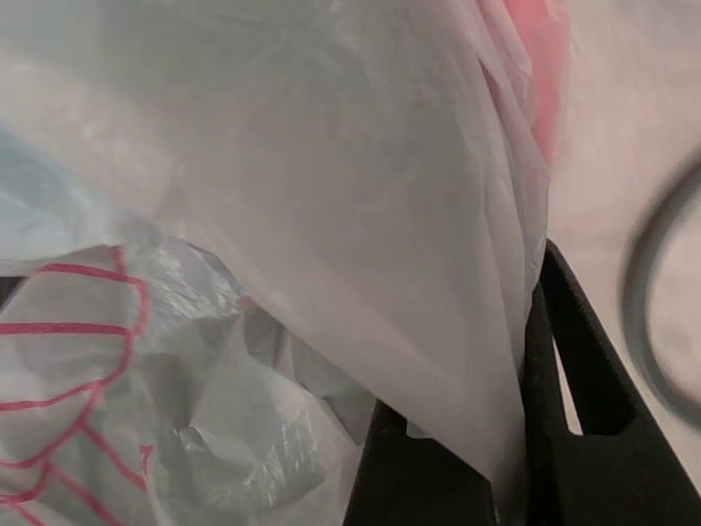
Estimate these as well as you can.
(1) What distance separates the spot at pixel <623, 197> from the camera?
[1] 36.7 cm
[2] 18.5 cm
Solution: 1
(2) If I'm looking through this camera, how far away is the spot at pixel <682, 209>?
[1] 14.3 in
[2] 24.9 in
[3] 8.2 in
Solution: 1
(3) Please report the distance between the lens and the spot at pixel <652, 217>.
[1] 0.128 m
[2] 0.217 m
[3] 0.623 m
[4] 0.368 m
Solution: 4
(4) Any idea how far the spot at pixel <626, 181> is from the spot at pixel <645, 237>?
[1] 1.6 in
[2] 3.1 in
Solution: 1
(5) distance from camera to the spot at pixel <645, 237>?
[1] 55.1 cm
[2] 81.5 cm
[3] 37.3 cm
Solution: 3
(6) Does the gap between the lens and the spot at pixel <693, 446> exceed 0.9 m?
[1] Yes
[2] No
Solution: 2
